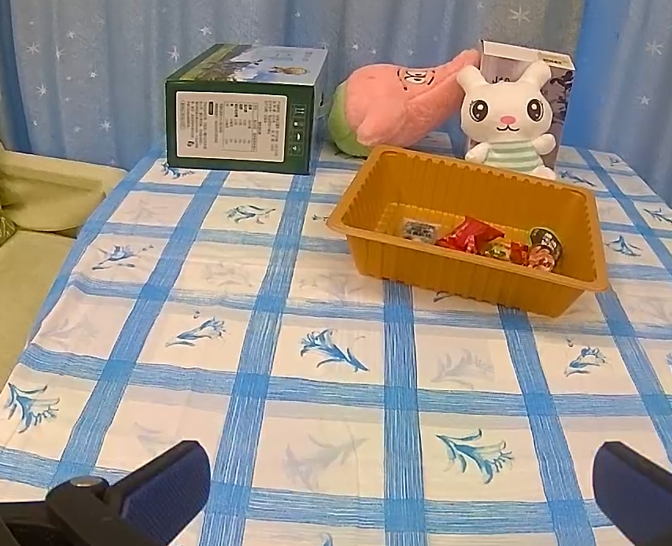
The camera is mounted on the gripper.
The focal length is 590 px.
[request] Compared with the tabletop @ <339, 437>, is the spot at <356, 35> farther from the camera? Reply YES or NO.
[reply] YES.
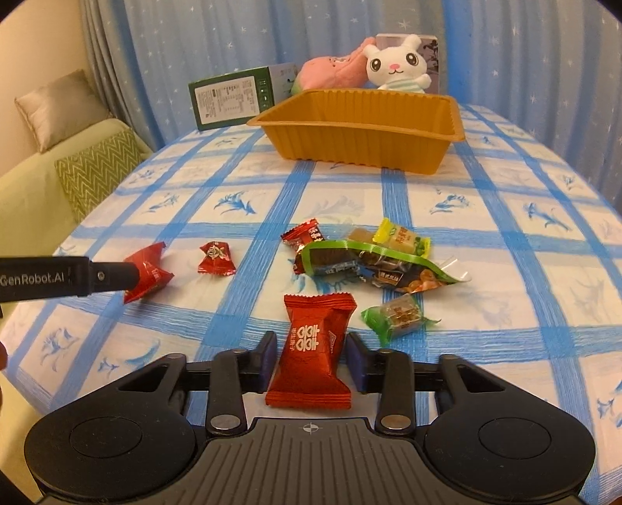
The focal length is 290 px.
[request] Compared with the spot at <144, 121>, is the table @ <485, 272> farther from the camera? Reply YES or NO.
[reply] NO.
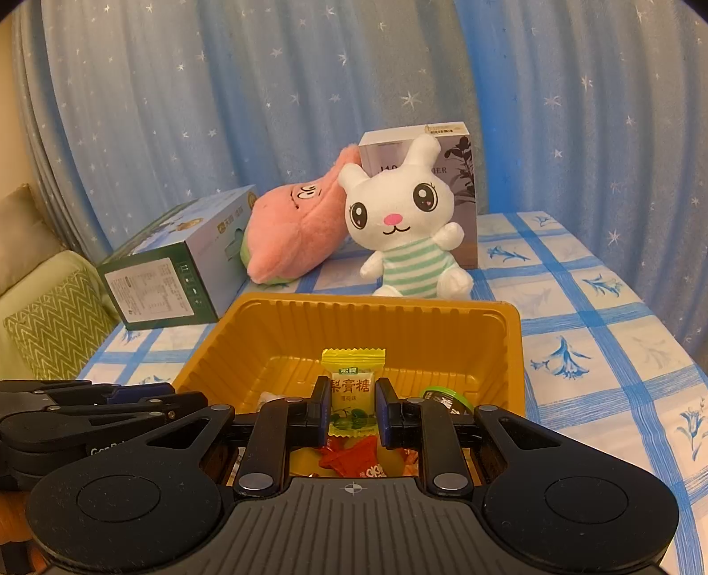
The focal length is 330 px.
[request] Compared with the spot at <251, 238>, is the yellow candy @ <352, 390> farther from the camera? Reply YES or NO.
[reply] NO.
